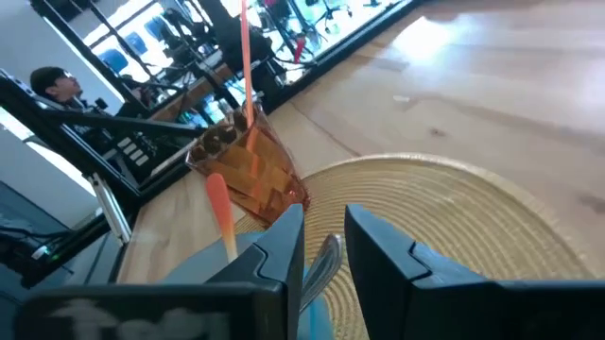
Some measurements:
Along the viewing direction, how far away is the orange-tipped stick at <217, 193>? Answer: 0.228 m
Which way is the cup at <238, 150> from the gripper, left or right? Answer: left
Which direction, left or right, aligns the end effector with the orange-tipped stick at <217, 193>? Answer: left
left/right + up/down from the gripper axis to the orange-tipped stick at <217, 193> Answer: left by 0.071 m / down by 0.042 m
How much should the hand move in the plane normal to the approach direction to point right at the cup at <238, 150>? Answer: left by 0.062 m / down by 0.022 m
